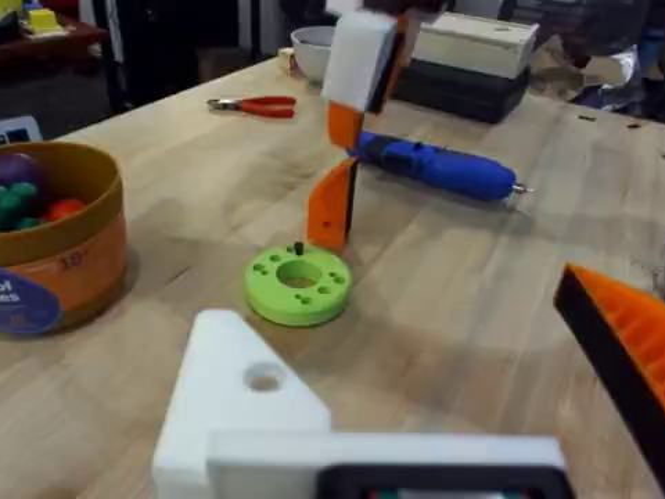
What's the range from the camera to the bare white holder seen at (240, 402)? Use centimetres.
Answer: Approx. 12.7 centimetres
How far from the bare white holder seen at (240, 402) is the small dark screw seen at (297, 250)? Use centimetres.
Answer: Approx. 31.7 centimetres
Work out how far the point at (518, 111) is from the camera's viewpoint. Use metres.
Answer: Approx. 0.841 metres
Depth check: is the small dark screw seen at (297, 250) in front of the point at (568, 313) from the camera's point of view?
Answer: No
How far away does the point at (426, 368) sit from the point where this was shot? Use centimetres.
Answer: Approx. 37.5 centimetres
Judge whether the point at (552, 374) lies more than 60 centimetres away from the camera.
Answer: No
